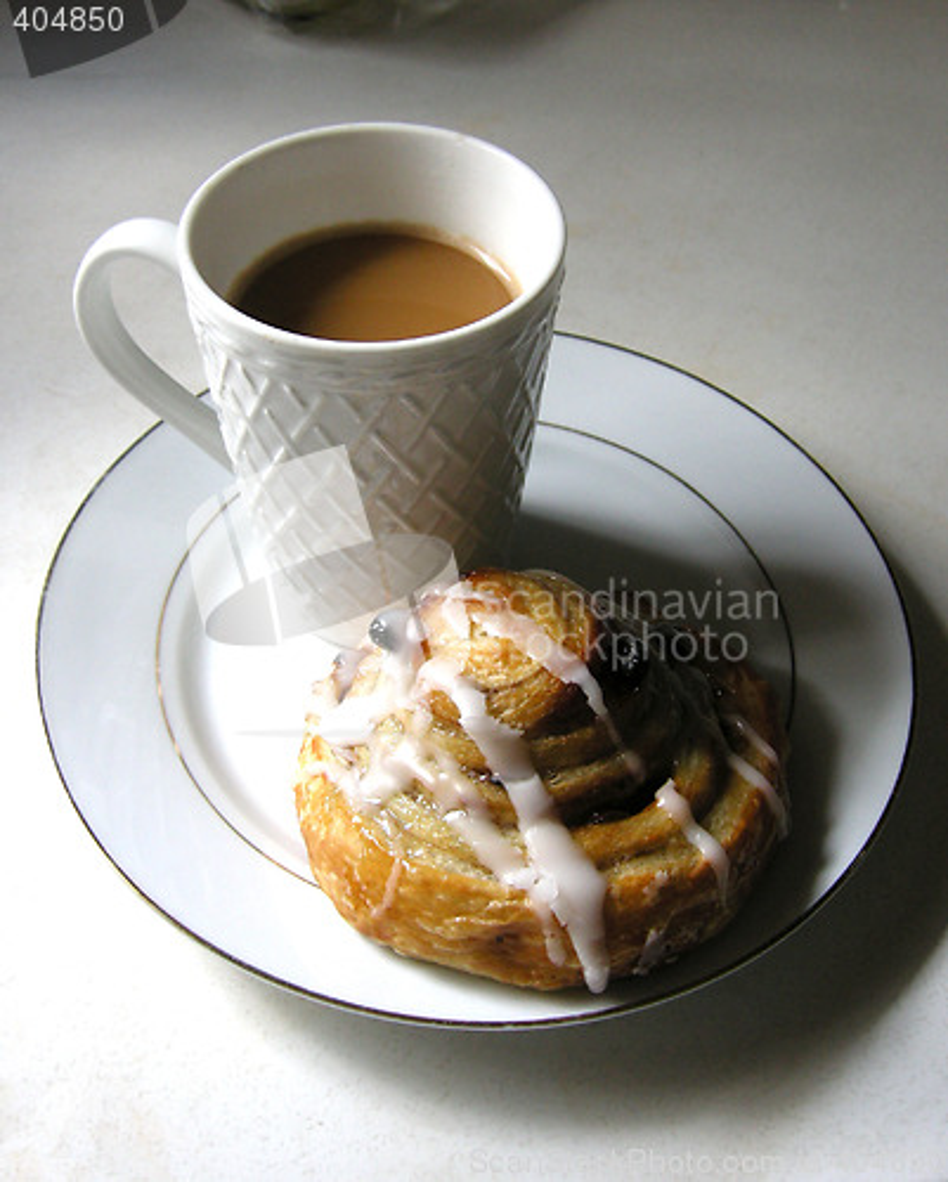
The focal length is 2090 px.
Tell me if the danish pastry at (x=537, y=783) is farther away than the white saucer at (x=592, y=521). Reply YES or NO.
NO

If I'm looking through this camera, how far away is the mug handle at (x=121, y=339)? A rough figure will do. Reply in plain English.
The distance from the camera to the mug handle at (x=121, y=339) is 0.46 m.

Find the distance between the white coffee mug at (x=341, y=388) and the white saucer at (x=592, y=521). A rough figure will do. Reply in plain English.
Measured in 3D, the distance from the white coffee mug at (x=341, y=388) to the white saucer at (x=592, y=521) is 0.10 m.

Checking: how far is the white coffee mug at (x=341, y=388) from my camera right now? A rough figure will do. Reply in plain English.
The white coffee mug at (x=341, y=388) lies at roughly 0.41 m from the camera.

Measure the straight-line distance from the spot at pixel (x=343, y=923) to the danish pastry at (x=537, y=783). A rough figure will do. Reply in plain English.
distance from the spot at pixel (x=343, y=923) to the danish pastry at (x=537, y=783) is roughly 0.05 m

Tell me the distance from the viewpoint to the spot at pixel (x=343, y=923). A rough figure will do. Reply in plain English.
The spot at pixel (x=343, y=923) is at a depth of 0.42 m.

